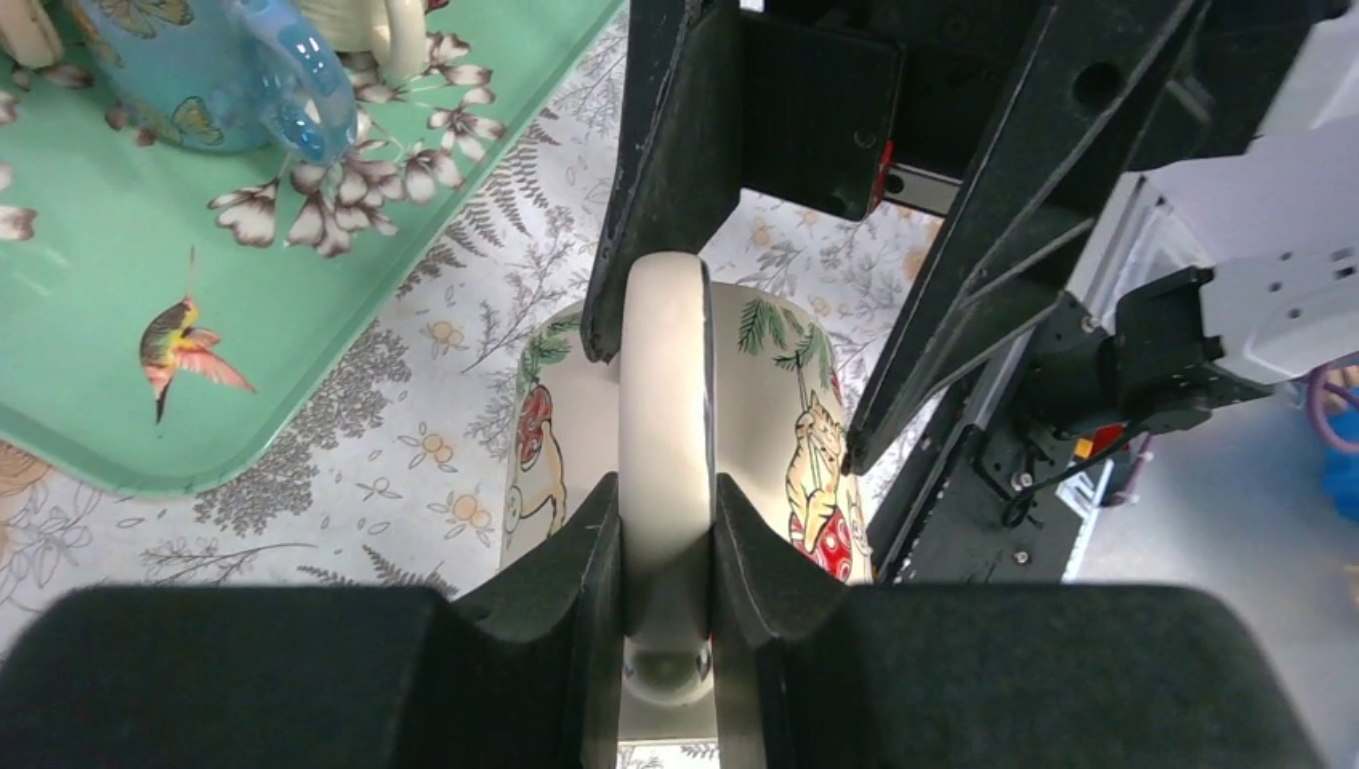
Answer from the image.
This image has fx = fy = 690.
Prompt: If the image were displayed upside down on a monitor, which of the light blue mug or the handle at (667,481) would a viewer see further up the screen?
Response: the handle

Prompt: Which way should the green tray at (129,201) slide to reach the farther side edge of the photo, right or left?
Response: right

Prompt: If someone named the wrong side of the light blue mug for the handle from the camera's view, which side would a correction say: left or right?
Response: right

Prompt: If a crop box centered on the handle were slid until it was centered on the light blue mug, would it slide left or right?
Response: left

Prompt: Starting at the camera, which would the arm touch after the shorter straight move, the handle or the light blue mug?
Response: the handle

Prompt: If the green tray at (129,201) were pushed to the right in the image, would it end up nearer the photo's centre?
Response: yes

